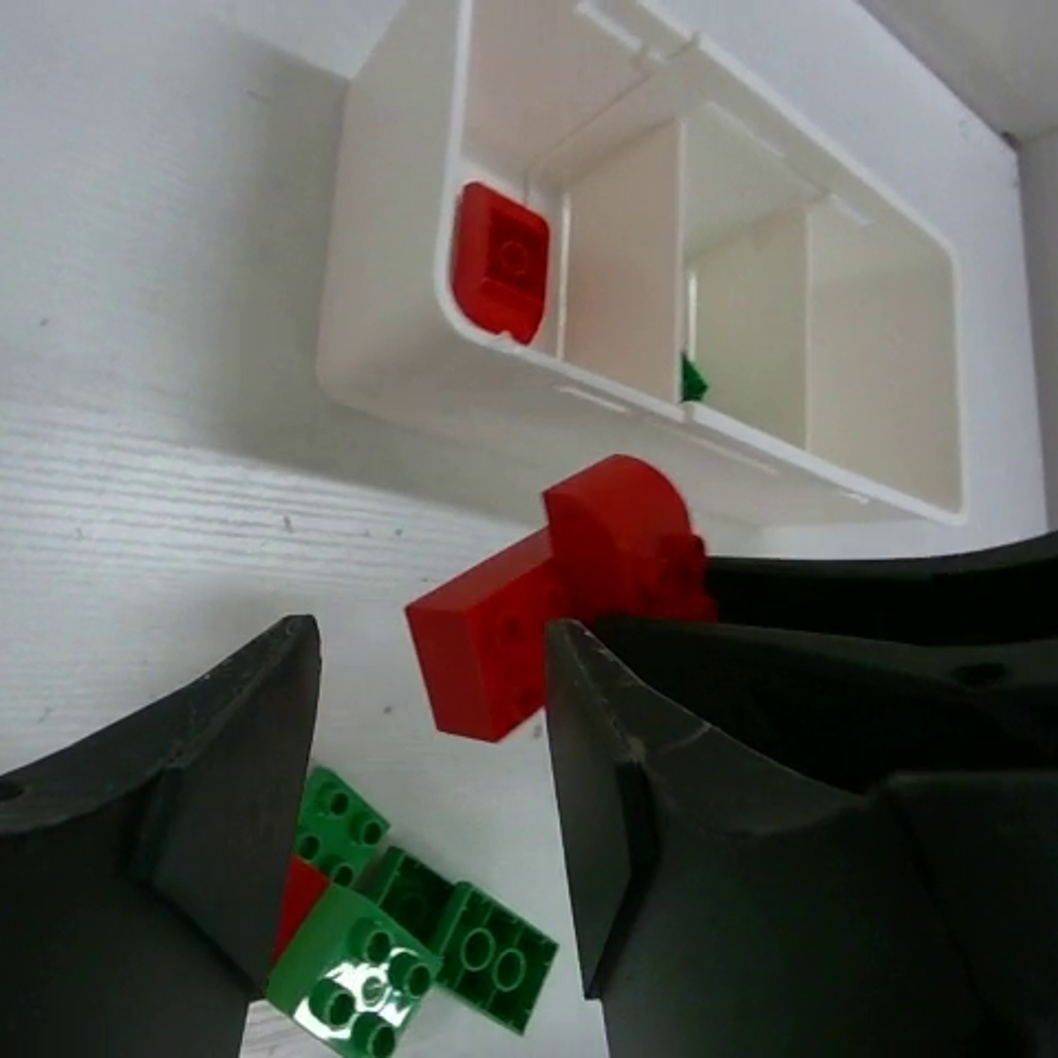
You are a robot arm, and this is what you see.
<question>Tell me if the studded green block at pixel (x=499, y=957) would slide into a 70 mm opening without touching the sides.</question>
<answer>yes</answer>
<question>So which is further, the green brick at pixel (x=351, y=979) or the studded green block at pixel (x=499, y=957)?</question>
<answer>Probably the studded green block.</answer>
